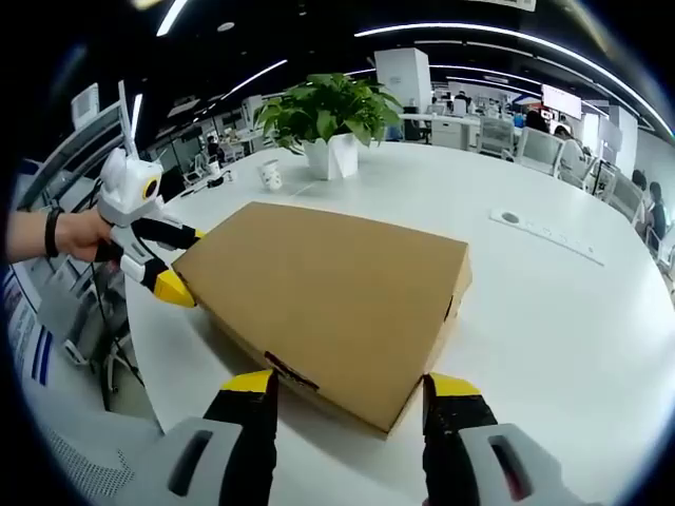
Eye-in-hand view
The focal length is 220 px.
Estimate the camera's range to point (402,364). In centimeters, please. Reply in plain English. The distance between the lens and point (402,364) is 9.7 centimeters.
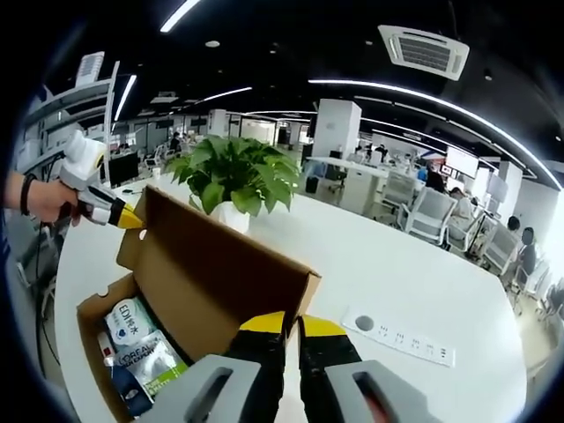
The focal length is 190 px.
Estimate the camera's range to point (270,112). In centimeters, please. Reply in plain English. The distance between the lens and point (270,112) is 517.7 centimeters.
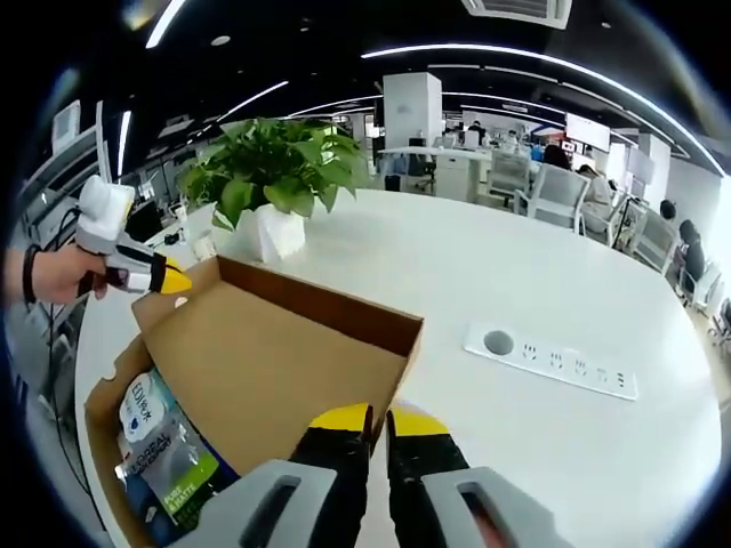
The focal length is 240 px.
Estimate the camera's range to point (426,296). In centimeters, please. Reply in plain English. The distance between the lens and point (426,296) is 36.1 centimeters.
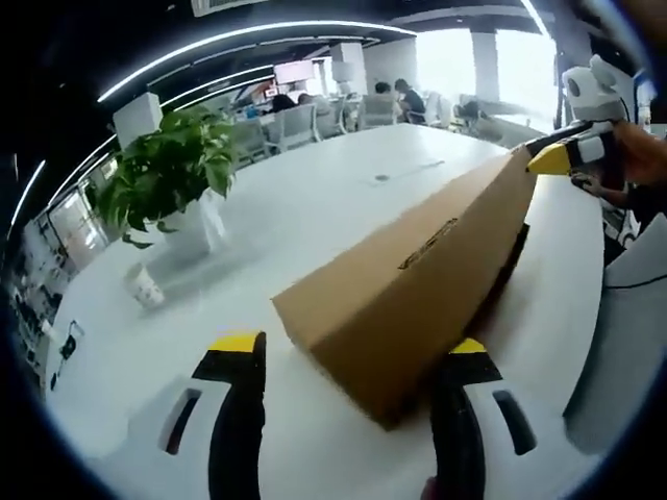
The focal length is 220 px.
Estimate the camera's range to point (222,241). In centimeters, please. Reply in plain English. The distance between the lens and point (222,241) is 45.4 centimeters.
